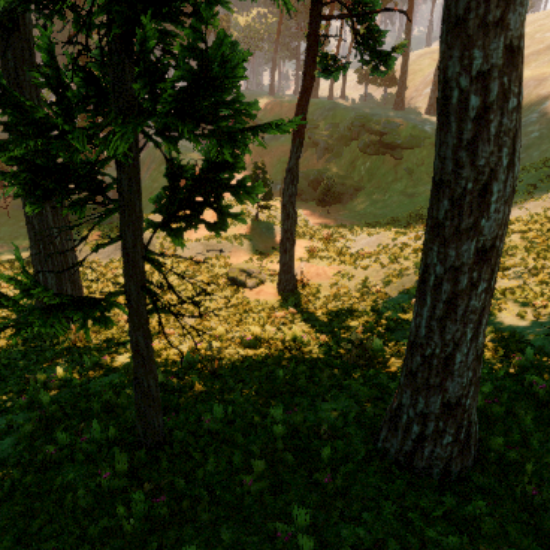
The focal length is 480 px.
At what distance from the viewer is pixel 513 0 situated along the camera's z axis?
4724mm

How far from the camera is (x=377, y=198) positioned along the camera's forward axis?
141 ft

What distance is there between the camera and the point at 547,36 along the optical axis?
5568cm

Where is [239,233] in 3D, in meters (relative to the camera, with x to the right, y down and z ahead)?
(-2.09, -2.41, 26.87)

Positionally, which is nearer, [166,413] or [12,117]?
[12,117]

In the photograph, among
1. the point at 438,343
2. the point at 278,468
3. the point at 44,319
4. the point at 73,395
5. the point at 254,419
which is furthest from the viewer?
the point at 73,395

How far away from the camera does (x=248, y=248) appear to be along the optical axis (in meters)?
25.4

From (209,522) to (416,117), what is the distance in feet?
157

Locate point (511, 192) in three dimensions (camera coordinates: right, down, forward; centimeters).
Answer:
(262, -95, 554)

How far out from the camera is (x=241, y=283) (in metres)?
20.6

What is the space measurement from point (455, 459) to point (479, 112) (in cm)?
450

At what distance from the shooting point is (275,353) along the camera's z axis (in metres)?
12.0

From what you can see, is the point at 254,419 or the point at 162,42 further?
the point at 254,419

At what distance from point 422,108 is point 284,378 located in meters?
54.2

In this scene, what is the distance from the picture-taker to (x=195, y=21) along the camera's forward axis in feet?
12.0

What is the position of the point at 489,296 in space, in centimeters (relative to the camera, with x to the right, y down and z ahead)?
(257, 23, 610)

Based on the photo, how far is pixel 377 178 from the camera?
145ft

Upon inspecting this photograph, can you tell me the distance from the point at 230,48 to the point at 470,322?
5.54m

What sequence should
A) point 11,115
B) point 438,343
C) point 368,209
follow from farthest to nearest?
1. point 368,209
2. point 438,343
3. point 11,115

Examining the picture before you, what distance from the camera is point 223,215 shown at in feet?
25.0

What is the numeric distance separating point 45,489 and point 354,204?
3925 centimetres

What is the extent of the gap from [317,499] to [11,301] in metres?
4.75

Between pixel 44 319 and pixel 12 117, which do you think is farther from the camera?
pixel 44 319
